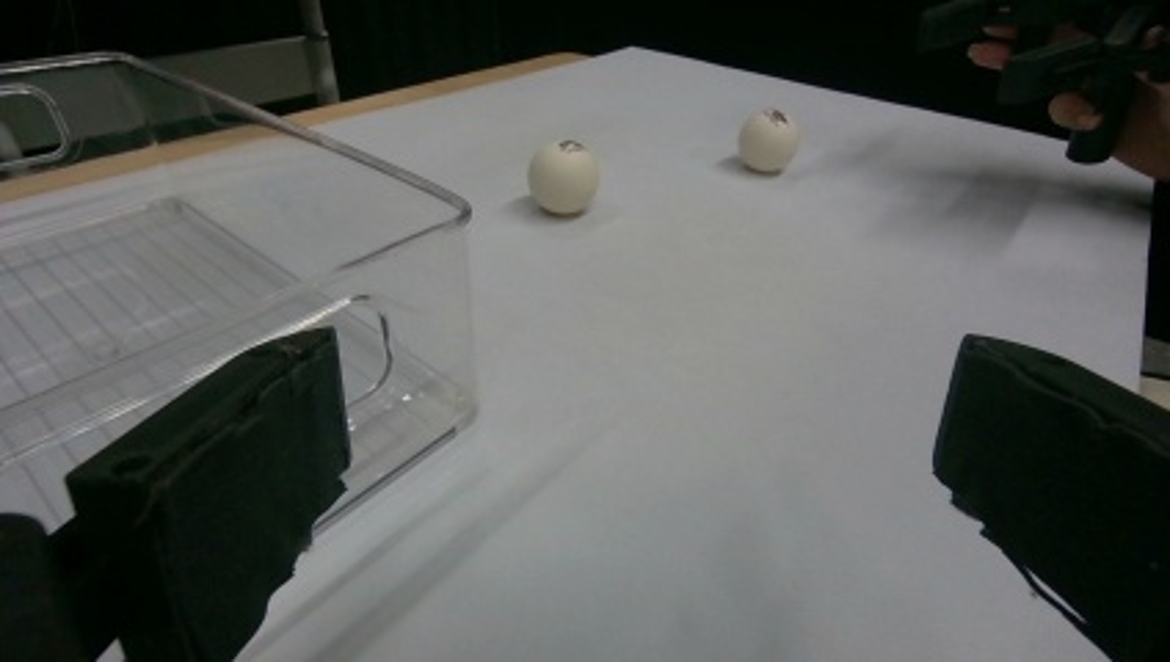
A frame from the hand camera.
### Ignore everything else; how wide is the white ball seen at [561, 166] in centimeters?
3.8 cm

### I'd like the distance from the camera to the white ball seen at [561, 166]. (Unit: centimeters)
32.1 cm

